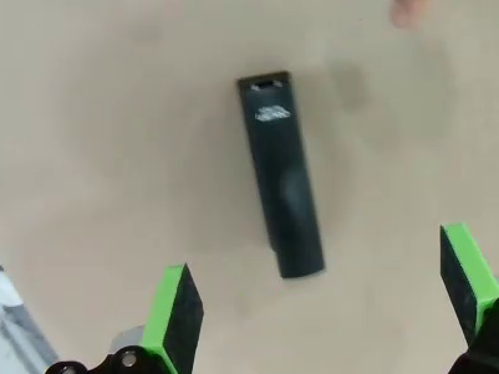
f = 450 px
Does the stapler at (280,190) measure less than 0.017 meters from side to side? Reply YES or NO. NO.
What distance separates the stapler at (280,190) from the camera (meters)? 0.244 meters.
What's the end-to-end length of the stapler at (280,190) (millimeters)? 119 millimeters.
